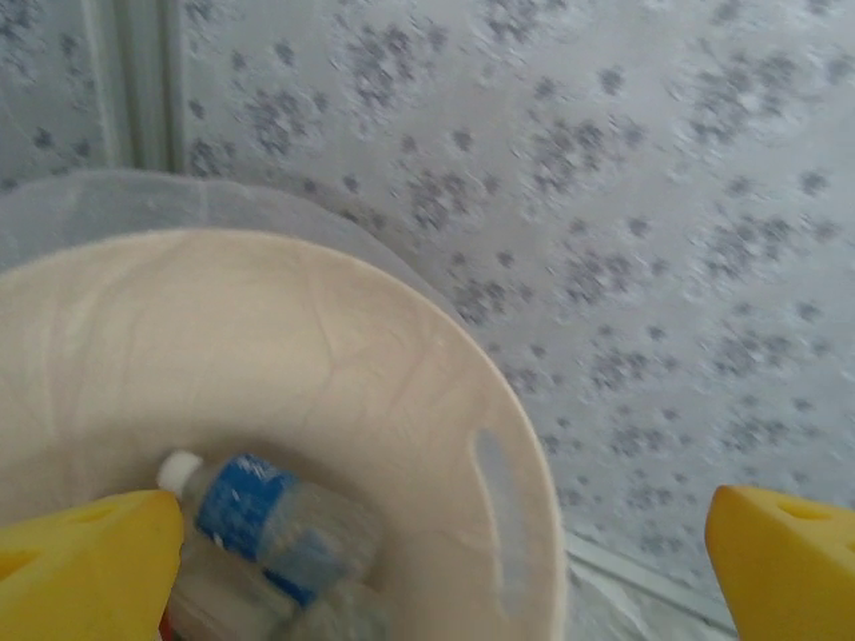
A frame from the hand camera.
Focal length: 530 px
Is it accurate to tell a viewer of this photo that the bottle at pixel (x=310, y=540) sits on the right side of the white cap at pixel (x=179, y=466)? Format: JSON
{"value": "yes"}

If you number the objects in this photo along a horizontal line so that the bottle at pixel (x=310, y=540) gets a smaller number than the white cap at pixel (x=179, y=466), do you start counting from the left or right? Format: JSON
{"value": "right"}

Would nudging the camera rightward bring the bin at pixel (x=211, y=341) closer to the middle of the view? Format: JSON
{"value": "no"}

